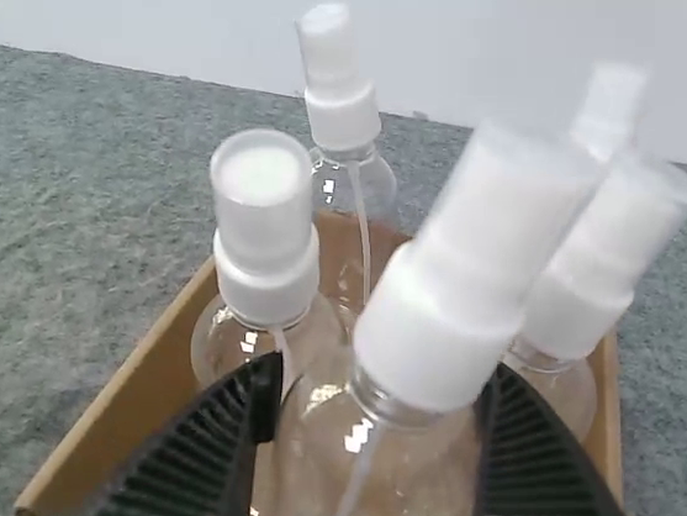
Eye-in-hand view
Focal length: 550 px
Need depth of the spot at x=529, y=267 from the camera. Spell it out.
eight centimetres

I'd like the distance from the camera to the spot at x=389, y=432. Spell it out.
eleven centimetres

Give the 3D distance separating the spot at x=529, y=267 and the spot at x=408, y=206. Spell it out.
twenty-nine centimetres

